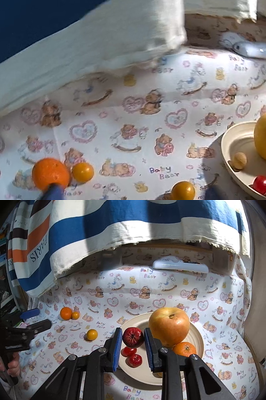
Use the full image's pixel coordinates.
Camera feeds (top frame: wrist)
What's the smaller orange fruit near (x=82, y=172)'s width? -> 1.2 inches
i need the depth for the small yellow-orange fruit near (x=182, y=193) -> 8.6 inches
Pick the nearer of the tangerine near (x=50, y=173) and the plate near (x=235, y=141). -> the tangerine
What's the range from the camera to the smaller orange fruit near (x=82, y=172)? -> 10.1 inches
